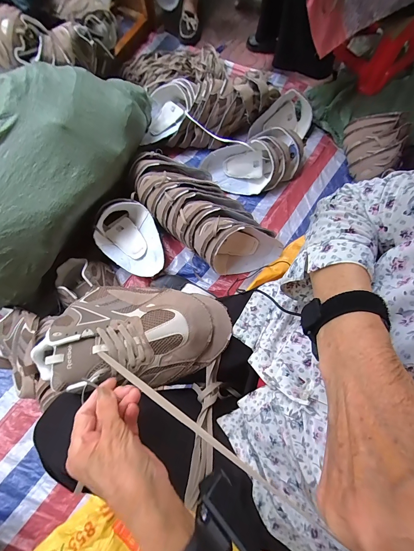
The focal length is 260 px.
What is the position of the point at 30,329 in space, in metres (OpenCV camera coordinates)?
(-0.453, 0.138, 0.678)

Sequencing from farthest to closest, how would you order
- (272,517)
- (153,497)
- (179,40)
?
(179,40) > (272,517) > (153,497)

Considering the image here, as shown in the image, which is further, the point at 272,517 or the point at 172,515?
the point at 272,517

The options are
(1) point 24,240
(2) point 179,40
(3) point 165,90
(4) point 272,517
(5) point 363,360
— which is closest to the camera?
(5) point 363,360

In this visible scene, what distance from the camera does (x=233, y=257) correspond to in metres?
0.867

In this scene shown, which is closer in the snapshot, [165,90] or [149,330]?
[149,330]

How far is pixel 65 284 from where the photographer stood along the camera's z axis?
2.567 feet

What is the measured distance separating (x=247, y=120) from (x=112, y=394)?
0.953m

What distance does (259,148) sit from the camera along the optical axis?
0.870m

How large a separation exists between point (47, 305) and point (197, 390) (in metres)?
0.600

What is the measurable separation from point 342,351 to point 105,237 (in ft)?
2.544

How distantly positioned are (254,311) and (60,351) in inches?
10.84

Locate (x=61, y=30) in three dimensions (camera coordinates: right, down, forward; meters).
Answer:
(-0.404, -0.683, 0.738)

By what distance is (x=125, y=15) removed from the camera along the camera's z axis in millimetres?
1114

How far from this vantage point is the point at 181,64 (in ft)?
3.250

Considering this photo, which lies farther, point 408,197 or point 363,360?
point 408,197

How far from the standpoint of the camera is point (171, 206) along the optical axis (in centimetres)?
77.7

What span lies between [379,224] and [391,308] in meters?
0.087

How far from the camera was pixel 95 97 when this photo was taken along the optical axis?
2.324 ft

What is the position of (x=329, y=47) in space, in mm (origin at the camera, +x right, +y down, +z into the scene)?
(391, -730, 845)

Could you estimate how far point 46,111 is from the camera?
633 millimetres

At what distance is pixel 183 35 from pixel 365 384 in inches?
56.70

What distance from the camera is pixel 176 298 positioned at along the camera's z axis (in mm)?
370
